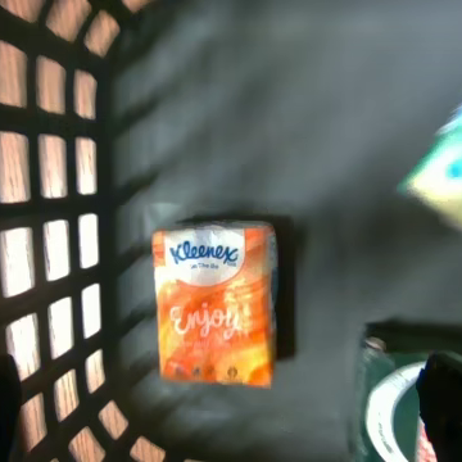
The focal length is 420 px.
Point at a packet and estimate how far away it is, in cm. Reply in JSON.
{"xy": [216, 258], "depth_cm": 18.2}
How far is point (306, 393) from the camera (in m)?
0.22
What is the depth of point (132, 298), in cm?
22.7
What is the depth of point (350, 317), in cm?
20.6
